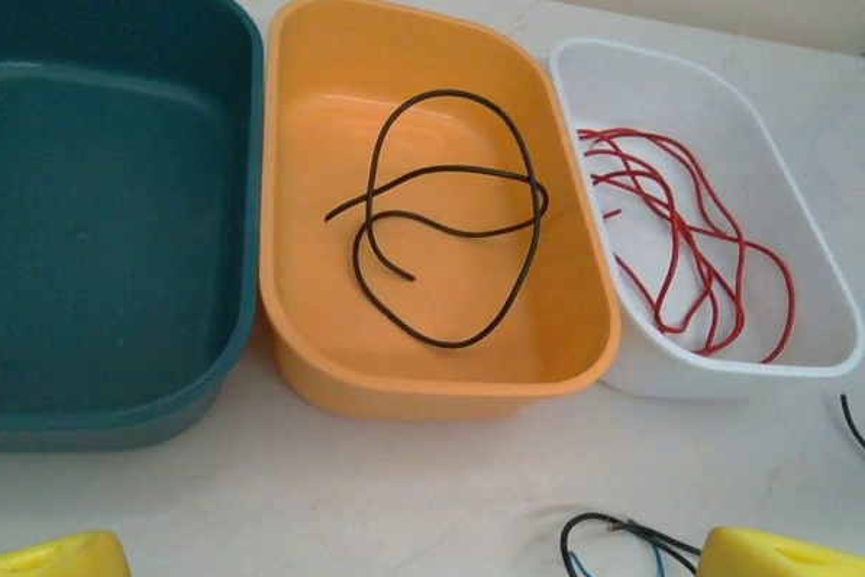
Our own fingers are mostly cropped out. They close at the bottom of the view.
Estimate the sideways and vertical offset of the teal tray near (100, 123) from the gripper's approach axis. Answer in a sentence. Shift 0.17 meters to the left and 0.05 meters up.
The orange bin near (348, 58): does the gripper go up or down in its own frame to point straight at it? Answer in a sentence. You'd move up.
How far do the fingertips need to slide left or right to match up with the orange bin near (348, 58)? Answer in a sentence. It comes to 0.04 meters to the left.
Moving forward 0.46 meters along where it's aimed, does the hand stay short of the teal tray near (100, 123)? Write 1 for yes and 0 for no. 0
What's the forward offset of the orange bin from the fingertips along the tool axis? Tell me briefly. Close to 0.32 meters.
